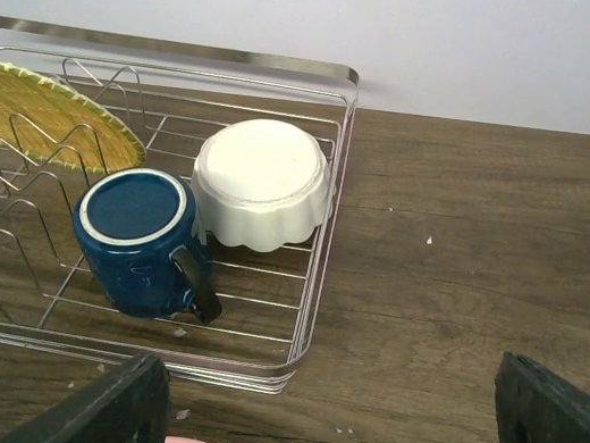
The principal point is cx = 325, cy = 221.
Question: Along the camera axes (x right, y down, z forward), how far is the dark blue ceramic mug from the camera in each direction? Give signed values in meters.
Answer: (-0.117, 0.024, 0.291)

